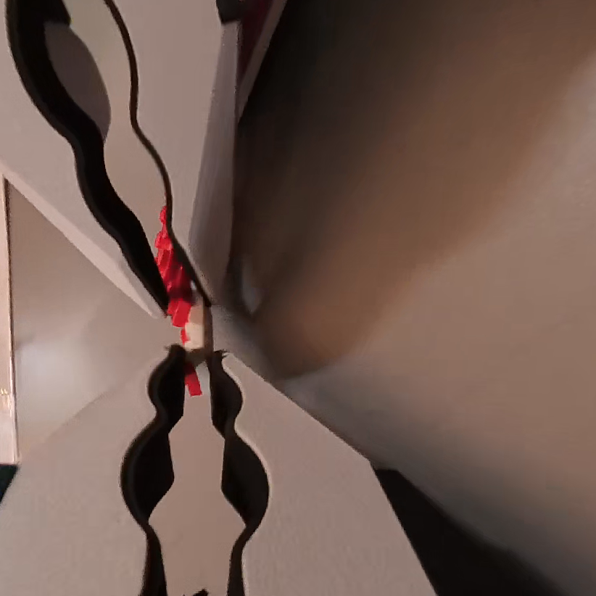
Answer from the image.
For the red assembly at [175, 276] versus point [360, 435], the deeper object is the red assembly at [175, 276].
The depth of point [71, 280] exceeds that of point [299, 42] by 0.119 meters.
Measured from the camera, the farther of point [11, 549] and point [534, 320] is point [534, 320].
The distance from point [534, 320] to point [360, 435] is 0.042 meters.
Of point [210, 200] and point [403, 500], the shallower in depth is point [403, 500].
